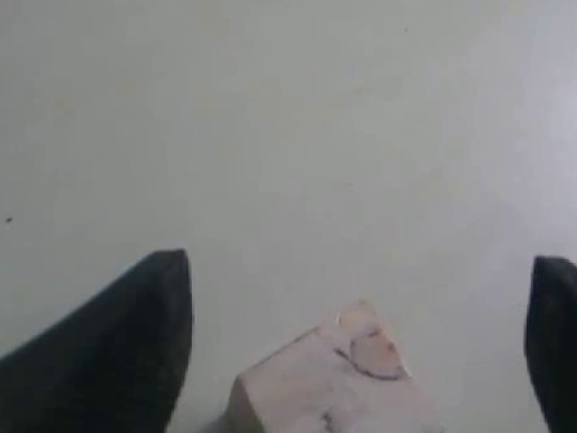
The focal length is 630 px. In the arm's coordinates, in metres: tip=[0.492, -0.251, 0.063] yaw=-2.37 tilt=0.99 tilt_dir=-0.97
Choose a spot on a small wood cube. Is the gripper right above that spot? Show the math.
Small wood cube: pixel (336, 405)
Spot straight below the gripper: (324, 361)
Offset right in the image ~ 0.004 m
Offset up in the image ~ -0.009 m
Image right, in the arm's axes = (cos(yaw), sin(yaw)) = (cos(-2.37), sin(-2.37)) = (-0.717, -0.697)
Image up, in the arm's axes = (-sin(yaw), cos(yaw)) = (0.697, -0.717)
Move = offset right * image right + offset up * image up = 0.004 * (-0.717, -0.697) + (-0.009) * (0.697, -0.717) = (-0.009, 0.004) m
New position = tip + move = (0.492, -0.251) + (-0.009, 0.004) = (0.483, -0.247) m
Length of the move = sqrt((-0.009)**2 + 0.004**2) = 0.010 m
Lined up (within 0.02 m)? 0.010 < 0.02, so yes
